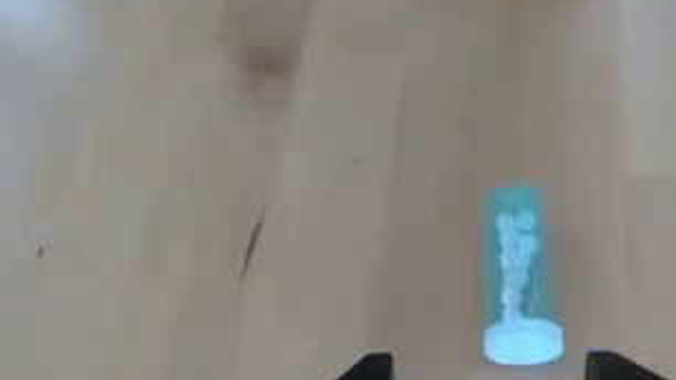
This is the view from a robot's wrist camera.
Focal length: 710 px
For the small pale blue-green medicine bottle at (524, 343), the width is 23 millimetres.
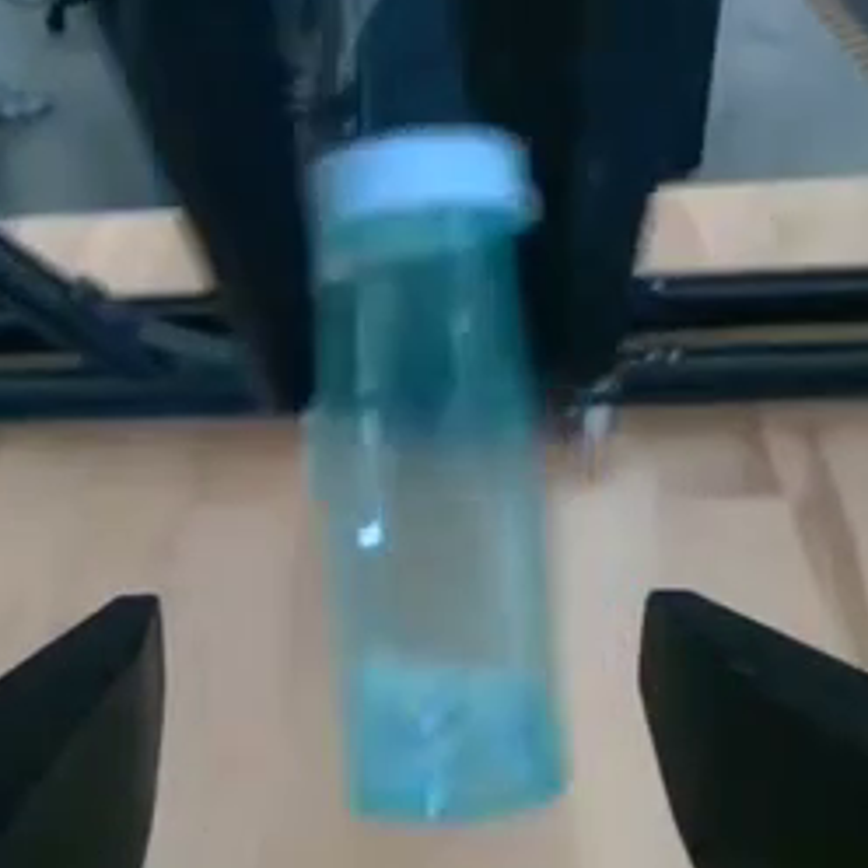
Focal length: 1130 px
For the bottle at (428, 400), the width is 21 millimetres.
